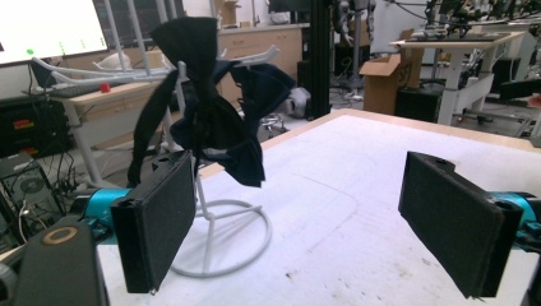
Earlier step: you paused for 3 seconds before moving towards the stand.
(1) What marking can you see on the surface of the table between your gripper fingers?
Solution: A faint curved line
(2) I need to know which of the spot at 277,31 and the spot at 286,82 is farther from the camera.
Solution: spot at 277,31
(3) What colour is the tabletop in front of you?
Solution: White
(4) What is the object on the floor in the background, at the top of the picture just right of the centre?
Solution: It is an open cardboard box.
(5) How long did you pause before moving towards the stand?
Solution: 3 seconds
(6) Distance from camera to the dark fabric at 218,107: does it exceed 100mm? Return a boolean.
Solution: true
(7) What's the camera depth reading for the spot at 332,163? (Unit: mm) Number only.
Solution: 498
